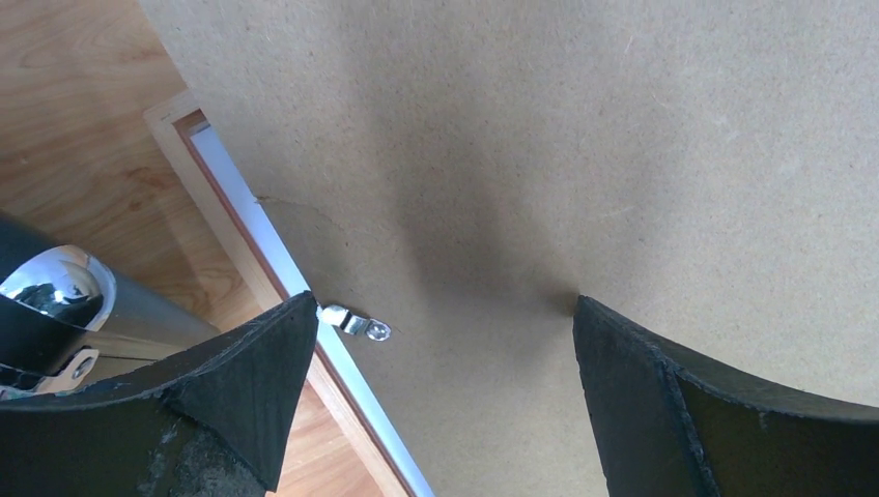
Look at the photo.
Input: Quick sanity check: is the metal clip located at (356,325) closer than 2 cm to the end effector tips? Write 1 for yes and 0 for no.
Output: 0
